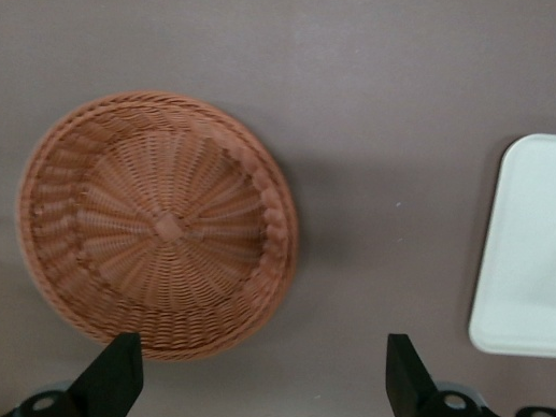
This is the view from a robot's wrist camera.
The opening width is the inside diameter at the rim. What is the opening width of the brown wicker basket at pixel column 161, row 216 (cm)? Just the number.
27
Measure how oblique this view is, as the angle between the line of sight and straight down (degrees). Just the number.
15
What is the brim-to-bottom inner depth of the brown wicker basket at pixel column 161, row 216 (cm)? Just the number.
5
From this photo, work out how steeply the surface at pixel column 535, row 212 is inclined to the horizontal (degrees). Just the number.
0
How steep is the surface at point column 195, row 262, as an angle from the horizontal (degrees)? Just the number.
6
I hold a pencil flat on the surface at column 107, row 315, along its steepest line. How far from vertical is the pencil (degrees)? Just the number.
25
